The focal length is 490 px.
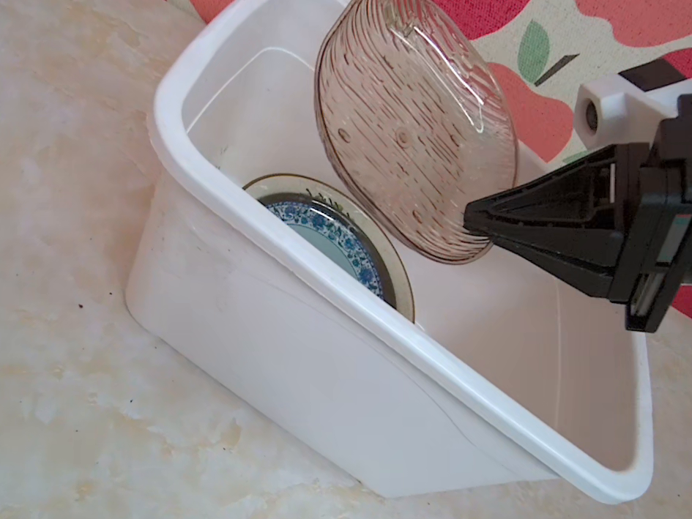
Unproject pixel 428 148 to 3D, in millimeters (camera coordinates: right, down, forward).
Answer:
(44, -60, 325)

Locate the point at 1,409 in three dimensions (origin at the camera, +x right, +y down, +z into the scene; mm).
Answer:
(-216, 87, 262)

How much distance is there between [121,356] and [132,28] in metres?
0.351

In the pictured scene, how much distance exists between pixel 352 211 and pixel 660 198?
241 mm

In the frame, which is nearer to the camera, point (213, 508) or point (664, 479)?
point (213, 508)

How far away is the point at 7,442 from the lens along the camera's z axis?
256 mm

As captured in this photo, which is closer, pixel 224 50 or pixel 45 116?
pixel 224 50

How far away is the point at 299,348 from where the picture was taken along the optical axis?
29.0 centimetres

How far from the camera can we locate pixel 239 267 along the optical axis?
0.851ft

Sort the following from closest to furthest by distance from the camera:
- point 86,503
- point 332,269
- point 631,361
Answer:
point 332,269 → point 86,503 → point 631,361

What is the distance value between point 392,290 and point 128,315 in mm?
222

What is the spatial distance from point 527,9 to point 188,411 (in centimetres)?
52.9

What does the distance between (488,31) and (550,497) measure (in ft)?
1.527

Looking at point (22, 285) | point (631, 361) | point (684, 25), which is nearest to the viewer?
point (22, 285)

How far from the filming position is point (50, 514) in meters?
0.253

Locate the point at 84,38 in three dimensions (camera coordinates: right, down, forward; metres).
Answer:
(-0.259, -0.205, 0.463)

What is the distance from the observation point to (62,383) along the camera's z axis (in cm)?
29.3

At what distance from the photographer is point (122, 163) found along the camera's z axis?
416mm

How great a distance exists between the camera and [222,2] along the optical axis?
22.71 inches

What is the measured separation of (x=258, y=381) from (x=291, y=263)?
5.28 inches

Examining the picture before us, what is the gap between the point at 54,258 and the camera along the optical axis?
0.334 metres

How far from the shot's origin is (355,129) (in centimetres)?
29.8
